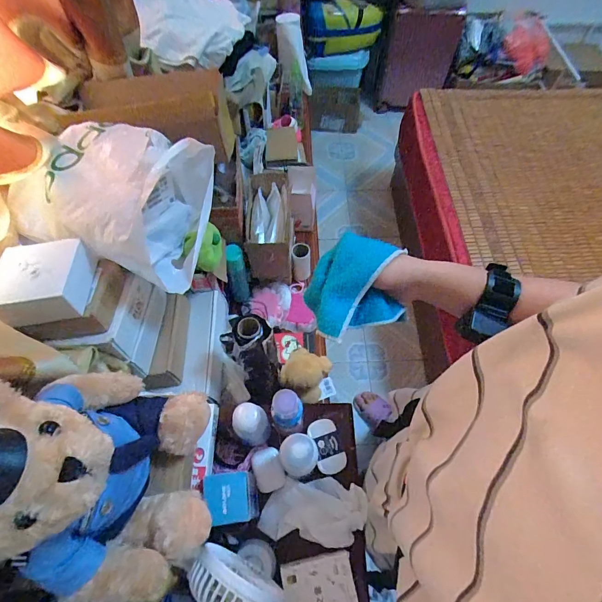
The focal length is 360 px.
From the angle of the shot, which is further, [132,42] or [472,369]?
[132,42]

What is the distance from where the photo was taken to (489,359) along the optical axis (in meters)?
0.286

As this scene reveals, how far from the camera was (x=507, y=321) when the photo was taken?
0.395 metres

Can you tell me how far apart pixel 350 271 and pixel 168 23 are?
845 millimetres

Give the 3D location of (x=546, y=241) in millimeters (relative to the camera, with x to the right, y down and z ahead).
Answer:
(741, -180, 1092)

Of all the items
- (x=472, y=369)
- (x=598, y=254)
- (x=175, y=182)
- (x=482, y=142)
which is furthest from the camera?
(x=482, y=142)

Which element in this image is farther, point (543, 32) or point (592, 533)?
point (543, 32)

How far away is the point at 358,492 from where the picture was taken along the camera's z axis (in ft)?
1.763

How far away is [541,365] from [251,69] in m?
1.076

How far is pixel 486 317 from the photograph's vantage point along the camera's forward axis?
39.6cm

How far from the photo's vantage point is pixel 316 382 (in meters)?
0.698

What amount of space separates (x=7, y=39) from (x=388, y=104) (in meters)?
2.330

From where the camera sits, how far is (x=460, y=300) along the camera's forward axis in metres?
0.418

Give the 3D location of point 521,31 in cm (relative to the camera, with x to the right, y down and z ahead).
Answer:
(118.9, -144.9, 194.5)

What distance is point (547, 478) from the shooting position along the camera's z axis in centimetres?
17.0

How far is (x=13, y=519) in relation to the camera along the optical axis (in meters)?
0.220

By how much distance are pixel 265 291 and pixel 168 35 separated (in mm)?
647

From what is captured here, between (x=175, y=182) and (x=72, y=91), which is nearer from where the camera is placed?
(x=175, y=182)

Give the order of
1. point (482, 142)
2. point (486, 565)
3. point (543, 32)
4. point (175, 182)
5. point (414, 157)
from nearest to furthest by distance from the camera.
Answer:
1. point (486, 565)
2. point (175, 182)
3. point (482, 142)
4. point (414, 157)
5. point (543, 32)

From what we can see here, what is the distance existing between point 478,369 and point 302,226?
30.23 inches

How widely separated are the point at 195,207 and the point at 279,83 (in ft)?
2.888

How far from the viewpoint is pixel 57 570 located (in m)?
0.282

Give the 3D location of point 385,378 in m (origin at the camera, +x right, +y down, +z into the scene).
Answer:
(0.326, 0.300, 1.395)
